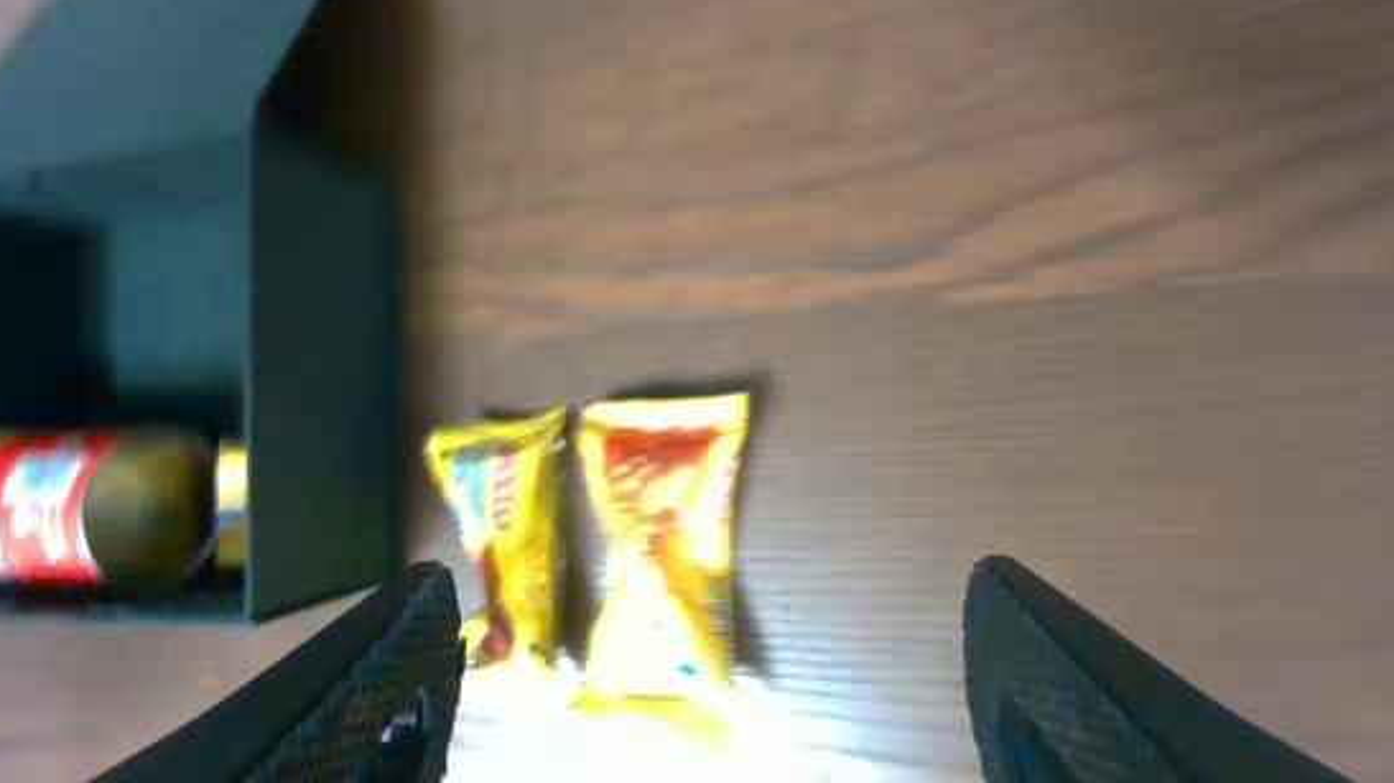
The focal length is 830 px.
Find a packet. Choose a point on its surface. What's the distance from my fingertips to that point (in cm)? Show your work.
Where the fingertips would meet: pixel (699, 623), depth ≈ 9.5 cm
Packet: pixel (661, 447), depth ≈ 30.1 cm
Ahead = object depth - fingertip depth = 30.1 - 9.5 = 20.6 cm
Right of the fingertips ≈ -1.4 cm
Down from the fingertips ≈ 1.2 cm
Straight-line distance = sqrt(ahead^2 + right^2 + down^2) = sqrt(20.6^2 + (-1.4)^2 + 1.2^2) = 20.7 cm
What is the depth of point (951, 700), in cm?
28.6
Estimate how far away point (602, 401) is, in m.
0.336
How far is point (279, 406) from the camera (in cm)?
29.8
